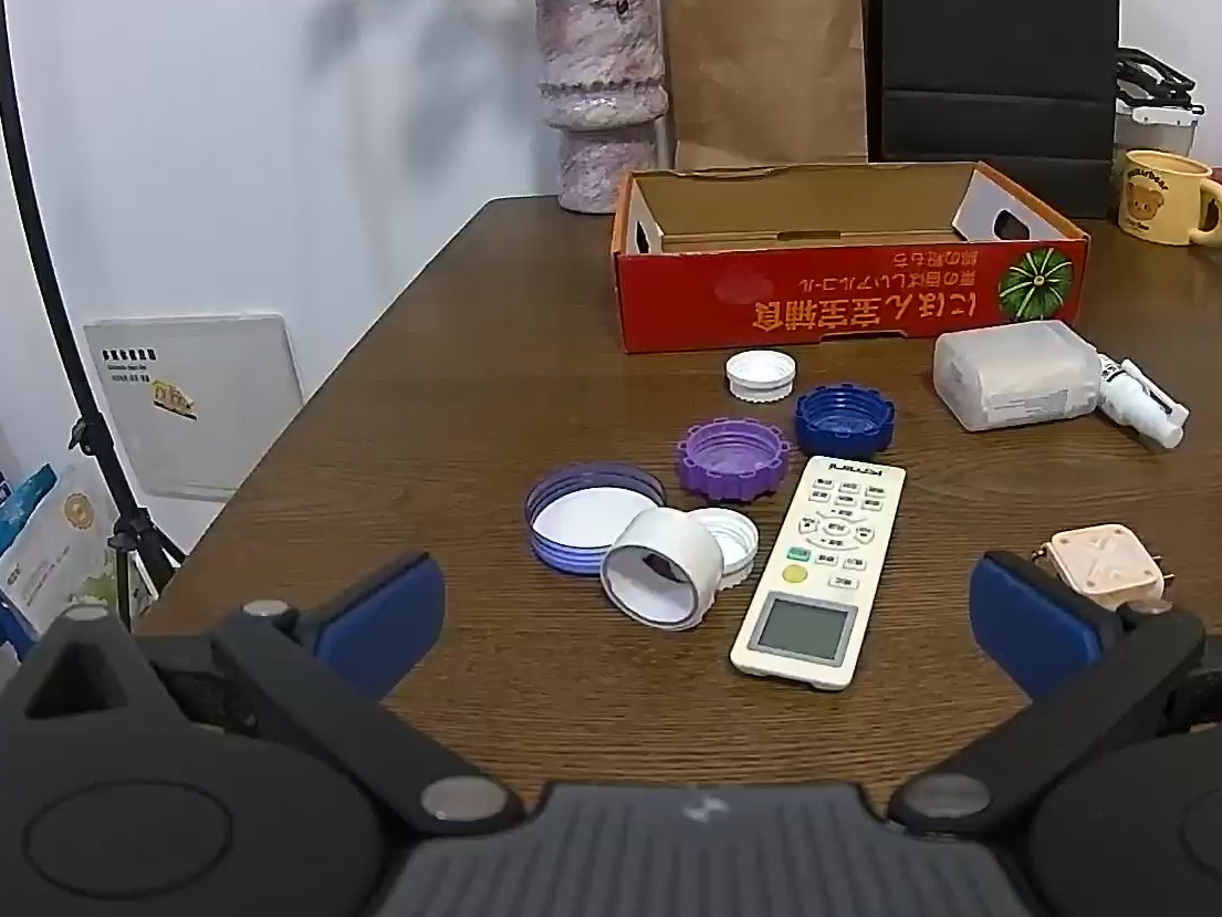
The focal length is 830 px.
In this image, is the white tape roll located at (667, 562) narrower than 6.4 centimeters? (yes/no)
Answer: Yes
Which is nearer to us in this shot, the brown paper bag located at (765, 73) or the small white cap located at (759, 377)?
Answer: small white cap
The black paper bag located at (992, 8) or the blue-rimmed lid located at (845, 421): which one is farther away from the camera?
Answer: black paper bag
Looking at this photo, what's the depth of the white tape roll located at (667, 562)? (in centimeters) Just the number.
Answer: 30.8
